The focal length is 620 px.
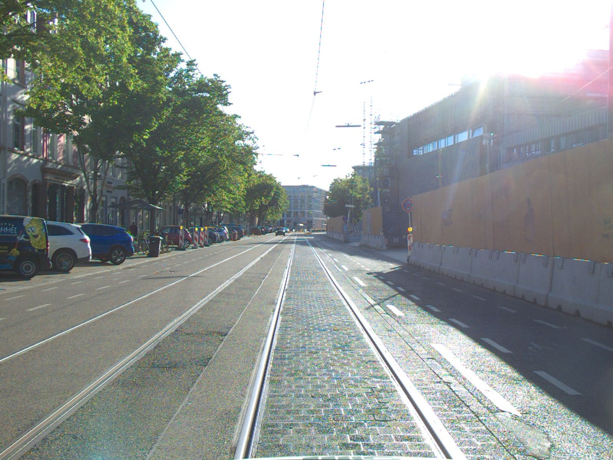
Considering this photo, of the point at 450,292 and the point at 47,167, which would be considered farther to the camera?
the point at 47,167

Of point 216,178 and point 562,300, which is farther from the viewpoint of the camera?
point 216,178

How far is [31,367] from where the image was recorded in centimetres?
669

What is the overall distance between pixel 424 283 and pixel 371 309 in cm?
656

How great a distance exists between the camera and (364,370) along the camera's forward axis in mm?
6717

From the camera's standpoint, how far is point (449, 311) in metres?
11.7

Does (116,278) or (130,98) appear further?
(130,98)

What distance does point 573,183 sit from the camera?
1161 cm

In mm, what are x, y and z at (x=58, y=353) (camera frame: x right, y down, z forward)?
(-2964, 1407, 7479)

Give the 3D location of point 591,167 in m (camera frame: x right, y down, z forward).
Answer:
(5.13, -1.07, 11.02)

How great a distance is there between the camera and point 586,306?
1103cm

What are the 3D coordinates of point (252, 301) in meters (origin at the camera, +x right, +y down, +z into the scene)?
(-1.11, 1.41, 12.84)

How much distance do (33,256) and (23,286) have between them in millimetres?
2701

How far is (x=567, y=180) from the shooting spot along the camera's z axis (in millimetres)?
12032

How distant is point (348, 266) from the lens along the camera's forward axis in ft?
82.7

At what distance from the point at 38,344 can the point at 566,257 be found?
962 centimetres

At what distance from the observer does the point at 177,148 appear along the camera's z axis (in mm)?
39382

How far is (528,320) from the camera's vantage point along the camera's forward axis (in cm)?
1075

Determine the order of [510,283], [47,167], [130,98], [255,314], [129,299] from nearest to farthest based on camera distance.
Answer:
[255,314] → [129,299] → [510,283] → [130,98] → [47,167]

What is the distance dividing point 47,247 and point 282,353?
45.8ft

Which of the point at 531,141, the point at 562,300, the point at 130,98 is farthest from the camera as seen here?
the point at 531,141

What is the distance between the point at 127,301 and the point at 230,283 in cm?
471

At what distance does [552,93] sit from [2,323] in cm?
7466
